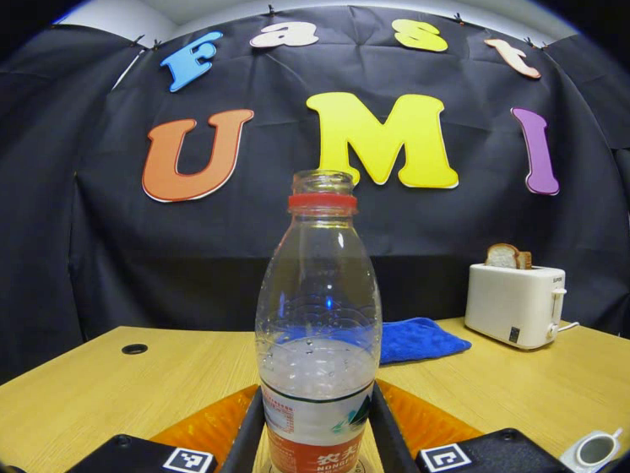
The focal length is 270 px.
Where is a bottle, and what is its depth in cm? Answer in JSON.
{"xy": [318, 338], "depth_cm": 9.9}
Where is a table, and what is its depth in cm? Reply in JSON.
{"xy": [118, 388], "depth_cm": 26.2}
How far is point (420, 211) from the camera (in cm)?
52.8
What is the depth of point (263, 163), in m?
0.53
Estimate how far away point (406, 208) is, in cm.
52.6
